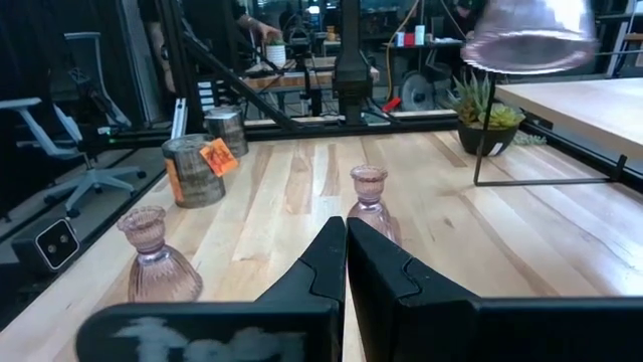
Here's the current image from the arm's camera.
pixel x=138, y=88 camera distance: 3474 mm.
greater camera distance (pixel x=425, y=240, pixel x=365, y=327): Pixel x=425, y=240.
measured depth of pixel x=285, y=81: 1673 mm.
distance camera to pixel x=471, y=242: 364 mm.
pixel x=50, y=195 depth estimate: 2476 mm.
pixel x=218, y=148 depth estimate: 467 mm.
